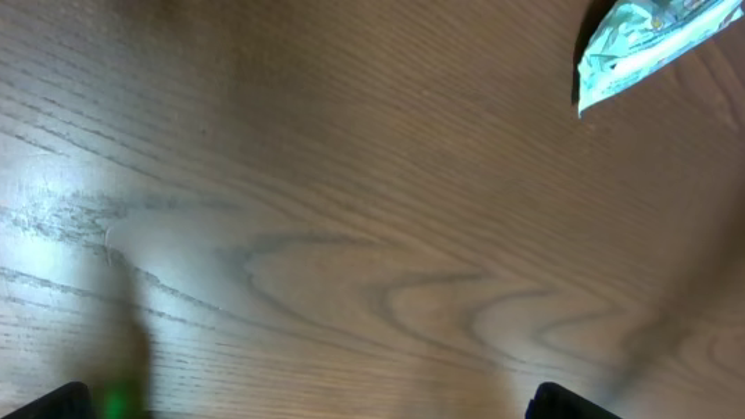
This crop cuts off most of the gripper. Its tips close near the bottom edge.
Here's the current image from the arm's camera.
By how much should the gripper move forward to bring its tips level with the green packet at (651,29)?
245 mm from the fingertips.
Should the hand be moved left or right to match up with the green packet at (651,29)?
I'd say right.
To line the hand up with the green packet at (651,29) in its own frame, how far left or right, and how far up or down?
Shift 218 mm to the right and 74 mm up.
